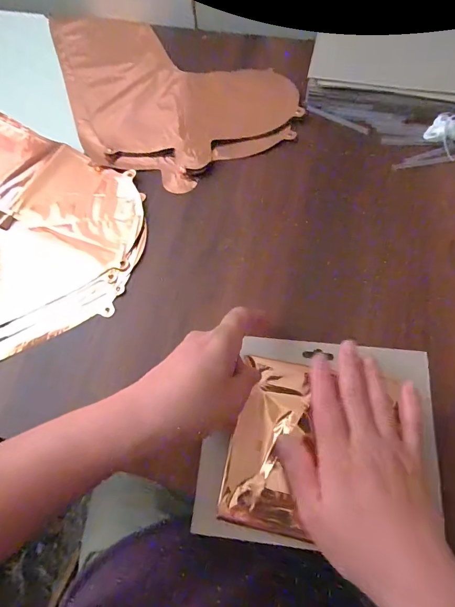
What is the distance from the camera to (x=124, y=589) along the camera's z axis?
20.9 centimetres

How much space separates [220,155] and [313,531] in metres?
0.380

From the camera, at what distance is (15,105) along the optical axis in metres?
0.653

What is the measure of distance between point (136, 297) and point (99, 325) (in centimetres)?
4.5

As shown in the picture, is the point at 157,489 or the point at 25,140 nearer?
the point at 157,489

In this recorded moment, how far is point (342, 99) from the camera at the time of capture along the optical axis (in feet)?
1.420

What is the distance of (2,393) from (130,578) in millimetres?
207

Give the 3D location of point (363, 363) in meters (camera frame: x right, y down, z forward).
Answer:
(0.112, 0.049, 0.297)

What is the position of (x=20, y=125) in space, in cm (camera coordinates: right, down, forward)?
(-26.8, -23.1, 46.8)

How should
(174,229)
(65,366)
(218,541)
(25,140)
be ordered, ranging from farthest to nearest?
(25,140) → (174,229) → (65,366) → (218,541)

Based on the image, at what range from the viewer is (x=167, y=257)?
38.2cm

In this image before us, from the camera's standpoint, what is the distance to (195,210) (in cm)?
40.3

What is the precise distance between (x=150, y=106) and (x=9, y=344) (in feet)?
1.130

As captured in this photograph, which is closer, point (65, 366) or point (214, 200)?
point (65, 366)

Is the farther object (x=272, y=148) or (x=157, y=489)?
(x=272, y=148)

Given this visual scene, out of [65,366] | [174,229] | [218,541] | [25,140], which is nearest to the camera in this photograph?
[218,541]

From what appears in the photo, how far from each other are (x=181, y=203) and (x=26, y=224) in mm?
172

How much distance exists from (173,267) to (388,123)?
0.305 metres

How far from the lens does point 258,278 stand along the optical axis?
14.75 inches

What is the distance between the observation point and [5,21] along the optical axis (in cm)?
59.5

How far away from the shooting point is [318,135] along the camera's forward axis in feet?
1.401

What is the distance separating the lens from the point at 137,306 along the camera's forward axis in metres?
0.363

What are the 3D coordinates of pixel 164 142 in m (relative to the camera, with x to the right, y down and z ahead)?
(-0.077, -0.197, 0.440)
